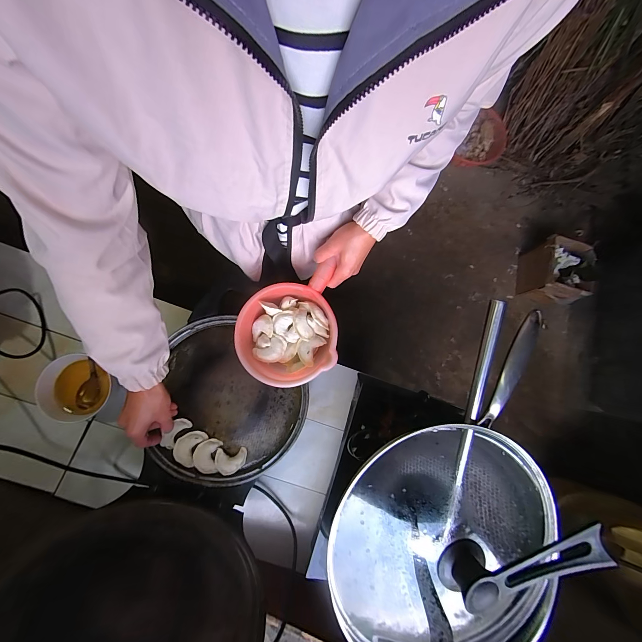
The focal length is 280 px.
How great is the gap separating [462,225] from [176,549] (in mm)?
1780

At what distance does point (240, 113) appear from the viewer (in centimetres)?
21.7

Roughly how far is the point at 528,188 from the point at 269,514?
1.993 meters

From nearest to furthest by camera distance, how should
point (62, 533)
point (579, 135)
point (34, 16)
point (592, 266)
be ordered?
point (34, 16) → point (62, 533) → point (592, 266) → point (579, 135)

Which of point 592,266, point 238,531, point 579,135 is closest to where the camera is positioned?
point 238,531

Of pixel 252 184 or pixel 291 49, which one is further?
pixel 252 184

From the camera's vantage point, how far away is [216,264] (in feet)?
1.885

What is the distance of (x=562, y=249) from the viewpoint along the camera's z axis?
1339 millimetres

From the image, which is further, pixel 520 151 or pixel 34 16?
pixel 520 151

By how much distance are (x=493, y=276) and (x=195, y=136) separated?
168.3 centimetres

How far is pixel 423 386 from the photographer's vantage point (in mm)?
1398

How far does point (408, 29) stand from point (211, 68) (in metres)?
0.127

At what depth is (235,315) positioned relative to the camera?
1.986 ft

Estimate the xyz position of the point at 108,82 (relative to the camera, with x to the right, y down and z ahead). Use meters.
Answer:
(-0.137, -0.154, 0.184)

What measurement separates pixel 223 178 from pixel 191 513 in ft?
1.736

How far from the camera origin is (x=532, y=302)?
4.702 ft

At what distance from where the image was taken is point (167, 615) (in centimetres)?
34.1

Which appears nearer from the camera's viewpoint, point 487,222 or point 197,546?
point 197,546

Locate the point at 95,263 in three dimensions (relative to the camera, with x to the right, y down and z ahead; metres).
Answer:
(-0.246, -0.063, 0.311)

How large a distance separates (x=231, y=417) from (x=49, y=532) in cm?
28.5

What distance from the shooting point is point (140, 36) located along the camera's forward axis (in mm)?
169

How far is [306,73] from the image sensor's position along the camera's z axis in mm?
202

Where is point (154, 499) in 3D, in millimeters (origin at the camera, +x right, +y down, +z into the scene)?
(-289, 310, 495)
